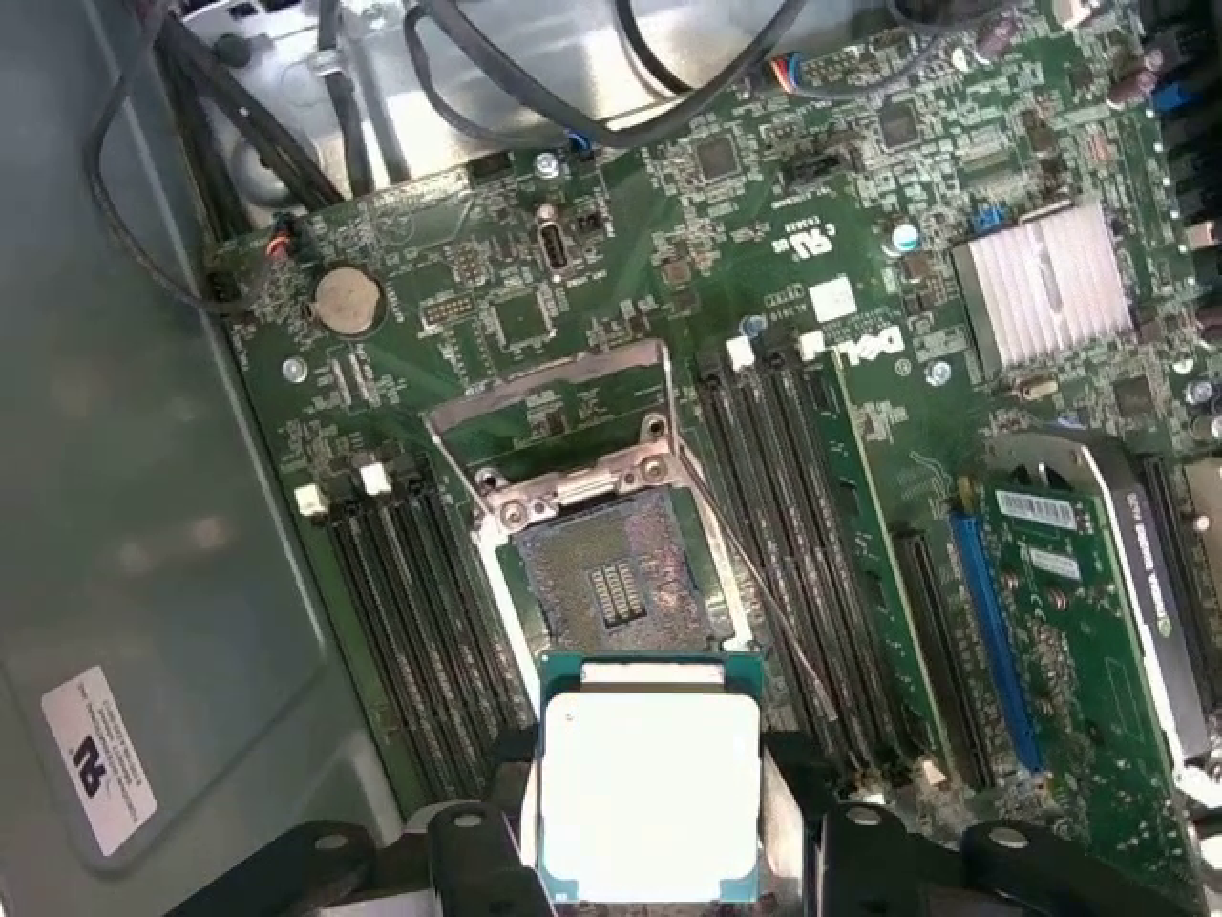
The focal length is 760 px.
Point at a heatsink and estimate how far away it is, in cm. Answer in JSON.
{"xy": [1041, 285], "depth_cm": 23.3}
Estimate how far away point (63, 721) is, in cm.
12.9
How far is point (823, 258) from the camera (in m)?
0.242
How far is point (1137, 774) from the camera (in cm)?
19.6
